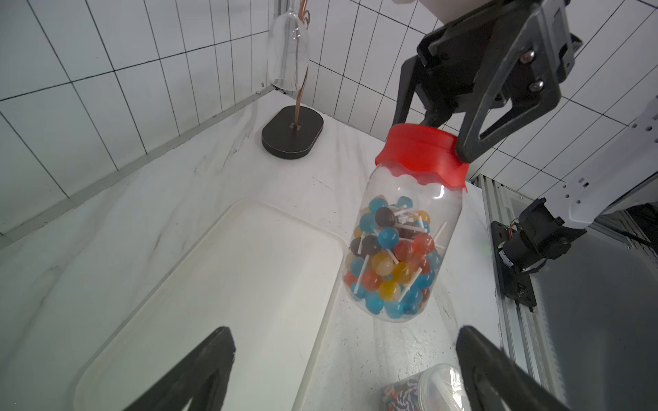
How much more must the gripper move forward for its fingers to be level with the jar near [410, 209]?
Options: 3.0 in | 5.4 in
3.0 in
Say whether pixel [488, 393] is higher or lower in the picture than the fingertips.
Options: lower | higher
lower
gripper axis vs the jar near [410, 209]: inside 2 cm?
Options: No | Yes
No
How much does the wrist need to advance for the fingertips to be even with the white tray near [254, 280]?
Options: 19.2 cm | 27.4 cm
19.2 cm
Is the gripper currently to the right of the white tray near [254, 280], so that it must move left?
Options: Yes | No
Yes
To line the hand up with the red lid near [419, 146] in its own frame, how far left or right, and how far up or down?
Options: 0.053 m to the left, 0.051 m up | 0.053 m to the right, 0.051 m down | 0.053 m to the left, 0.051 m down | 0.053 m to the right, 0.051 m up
0.053 m to the right, 0.051 m up
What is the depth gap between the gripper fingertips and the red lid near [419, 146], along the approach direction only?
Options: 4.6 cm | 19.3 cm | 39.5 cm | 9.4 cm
9.4 cm
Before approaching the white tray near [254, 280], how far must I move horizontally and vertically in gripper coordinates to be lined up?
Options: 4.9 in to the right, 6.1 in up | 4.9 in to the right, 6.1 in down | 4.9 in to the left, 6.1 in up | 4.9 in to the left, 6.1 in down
4.9 in to the left, 6.1 in down
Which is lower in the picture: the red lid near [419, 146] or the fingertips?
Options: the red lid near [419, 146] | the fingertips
the fingertips
